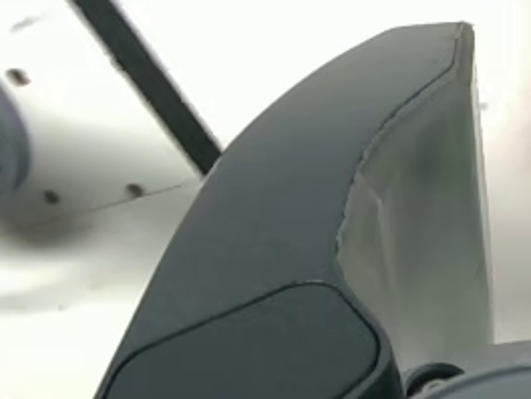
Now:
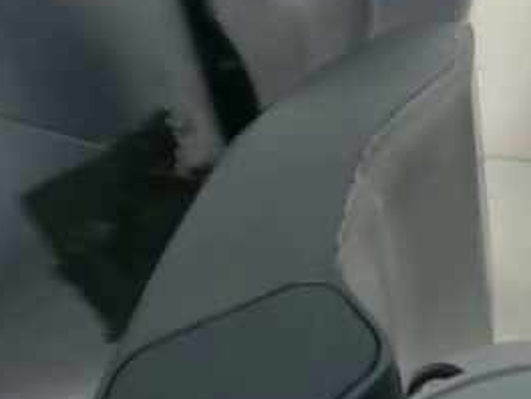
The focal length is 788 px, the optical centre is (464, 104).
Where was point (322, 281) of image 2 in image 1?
on the gripper
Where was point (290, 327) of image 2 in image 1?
on the gripper
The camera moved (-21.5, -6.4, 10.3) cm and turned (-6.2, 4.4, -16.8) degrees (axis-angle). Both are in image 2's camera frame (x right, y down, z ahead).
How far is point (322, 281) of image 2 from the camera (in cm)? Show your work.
Same point in image 1: it moves with the camera, so can't triangulate
Estimated depth ≈ 7.3 cm
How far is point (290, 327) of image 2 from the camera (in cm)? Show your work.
Same point in image 1: it moves with the camera, so can't triangulate
Estimated depth ≈ 7.0 cm
